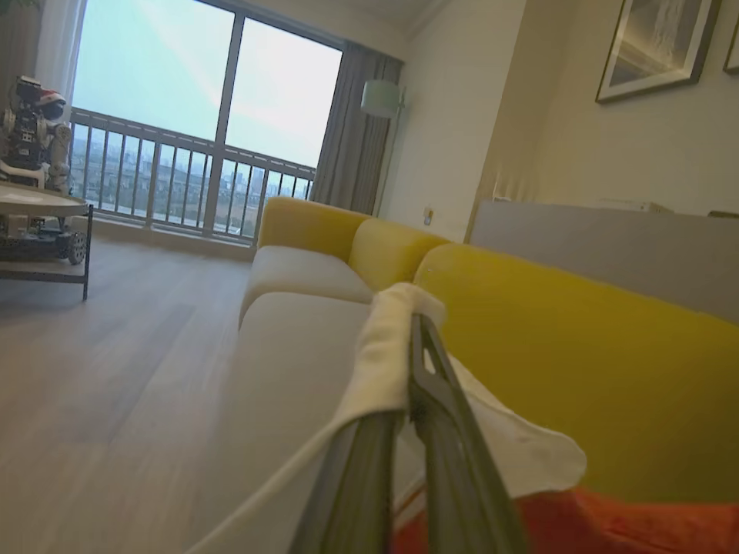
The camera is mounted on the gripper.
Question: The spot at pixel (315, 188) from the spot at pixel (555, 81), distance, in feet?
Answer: 7.3 feet

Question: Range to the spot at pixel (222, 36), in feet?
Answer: 10.8 feet

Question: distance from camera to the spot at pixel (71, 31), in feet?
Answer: 9.7 feet

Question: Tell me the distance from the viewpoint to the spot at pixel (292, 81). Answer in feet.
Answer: 11.4 feet

